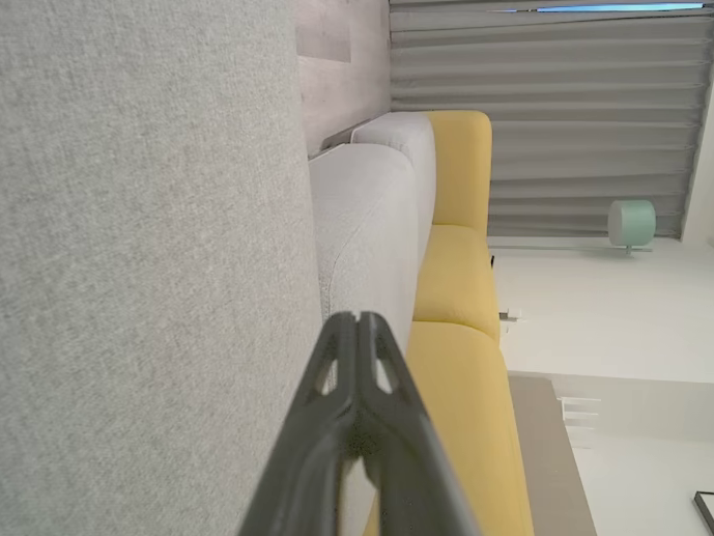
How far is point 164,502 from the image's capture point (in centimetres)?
17.8

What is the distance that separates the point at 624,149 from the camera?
344.8 cm

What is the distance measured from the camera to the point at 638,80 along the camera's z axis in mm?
3292

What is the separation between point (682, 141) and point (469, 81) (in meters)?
1.460

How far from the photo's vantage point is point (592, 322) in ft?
7.872

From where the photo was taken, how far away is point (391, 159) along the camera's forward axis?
1.389m

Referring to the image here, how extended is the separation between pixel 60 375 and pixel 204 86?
0.127 meters

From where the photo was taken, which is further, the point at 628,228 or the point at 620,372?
the point at 628,228

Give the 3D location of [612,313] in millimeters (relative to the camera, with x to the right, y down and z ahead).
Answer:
(1262, 225, 2502)

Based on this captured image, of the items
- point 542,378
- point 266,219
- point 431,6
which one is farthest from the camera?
point 431,6

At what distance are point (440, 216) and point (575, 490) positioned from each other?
1.725 metres

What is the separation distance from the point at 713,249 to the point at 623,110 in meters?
1.109

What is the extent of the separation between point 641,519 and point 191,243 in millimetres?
1954

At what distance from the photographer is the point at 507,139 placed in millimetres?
3550

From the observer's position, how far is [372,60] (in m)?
2.789

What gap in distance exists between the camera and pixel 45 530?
127mm

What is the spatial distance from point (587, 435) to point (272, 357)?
6.760 feet

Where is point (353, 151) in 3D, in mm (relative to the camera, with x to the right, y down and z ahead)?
(-10, -317, 1397)

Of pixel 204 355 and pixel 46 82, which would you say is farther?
pixel 204 355

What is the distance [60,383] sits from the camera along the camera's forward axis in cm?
13.2

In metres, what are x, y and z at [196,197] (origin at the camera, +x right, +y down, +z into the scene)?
(-0.062, -0.027, 0.197)

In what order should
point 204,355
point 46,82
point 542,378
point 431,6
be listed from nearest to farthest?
point 46,82 → point 204,355 → point 542,378 → point 431,6

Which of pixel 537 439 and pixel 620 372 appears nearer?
pixel 537 439
